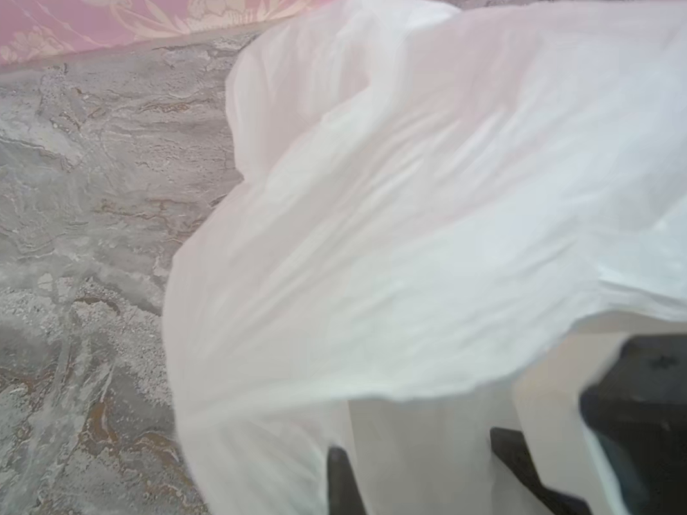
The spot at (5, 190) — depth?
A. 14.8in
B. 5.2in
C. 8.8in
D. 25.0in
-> A. 14.8in
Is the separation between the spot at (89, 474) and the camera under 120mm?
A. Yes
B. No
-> B. No
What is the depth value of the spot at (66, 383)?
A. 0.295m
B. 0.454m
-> A. 0.295m
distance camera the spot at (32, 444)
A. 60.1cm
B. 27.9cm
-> B. 27.9cm
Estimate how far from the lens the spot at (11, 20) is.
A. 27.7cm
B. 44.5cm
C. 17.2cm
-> B. 44.5cm
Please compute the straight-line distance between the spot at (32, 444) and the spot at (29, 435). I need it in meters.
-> 0.007m
